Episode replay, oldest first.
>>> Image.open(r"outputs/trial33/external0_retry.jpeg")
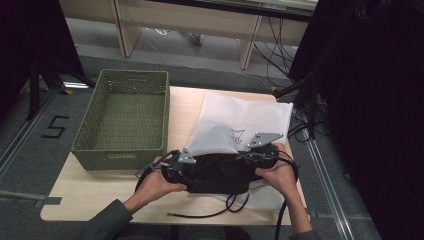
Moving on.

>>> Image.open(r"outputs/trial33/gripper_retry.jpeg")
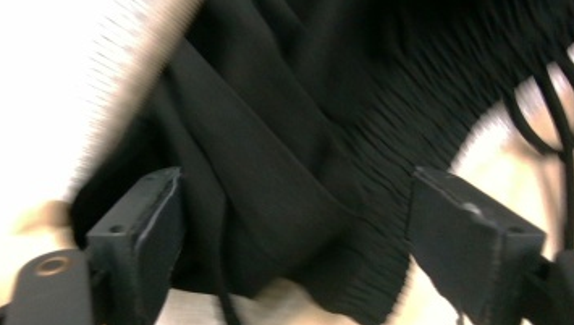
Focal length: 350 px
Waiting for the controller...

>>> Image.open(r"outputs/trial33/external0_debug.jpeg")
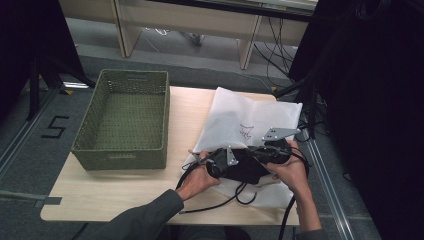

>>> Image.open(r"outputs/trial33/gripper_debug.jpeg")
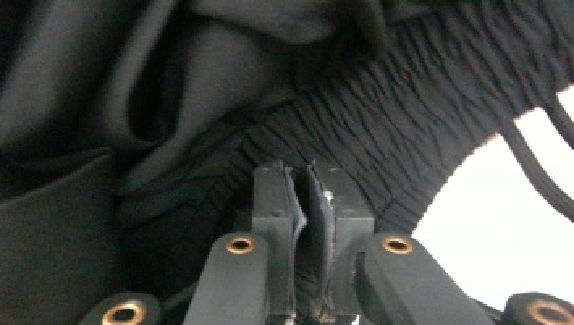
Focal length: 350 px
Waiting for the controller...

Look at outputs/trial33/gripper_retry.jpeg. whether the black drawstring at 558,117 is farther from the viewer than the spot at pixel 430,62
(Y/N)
Y.

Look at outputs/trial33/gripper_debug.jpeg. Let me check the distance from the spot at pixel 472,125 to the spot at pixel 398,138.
2.5 centimeters.

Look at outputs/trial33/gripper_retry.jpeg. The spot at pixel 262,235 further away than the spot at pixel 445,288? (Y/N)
Y.

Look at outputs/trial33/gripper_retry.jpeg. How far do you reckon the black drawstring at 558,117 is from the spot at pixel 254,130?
16.8 centimeters.

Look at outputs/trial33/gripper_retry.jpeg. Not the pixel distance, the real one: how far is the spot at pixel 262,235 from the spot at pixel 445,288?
4.8 centimeters.

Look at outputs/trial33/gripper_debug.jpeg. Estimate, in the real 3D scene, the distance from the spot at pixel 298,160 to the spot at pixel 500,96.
6.9 centimeters.

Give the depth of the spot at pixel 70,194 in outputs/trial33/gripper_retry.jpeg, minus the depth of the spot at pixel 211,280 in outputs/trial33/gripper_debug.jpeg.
9.5 centimeters.

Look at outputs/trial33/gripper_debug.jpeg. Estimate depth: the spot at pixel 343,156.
11.9 centimeters.

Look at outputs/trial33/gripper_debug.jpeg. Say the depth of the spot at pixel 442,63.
11.6 centimeters.

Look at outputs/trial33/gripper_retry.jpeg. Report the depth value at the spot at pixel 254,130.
9.6 centimeters.

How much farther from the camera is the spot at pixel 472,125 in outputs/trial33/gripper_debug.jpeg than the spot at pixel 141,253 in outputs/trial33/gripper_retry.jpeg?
5.3 centimeters.

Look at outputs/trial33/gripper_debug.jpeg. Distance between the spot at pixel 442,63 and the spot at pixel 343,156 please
4.3 centimeters.

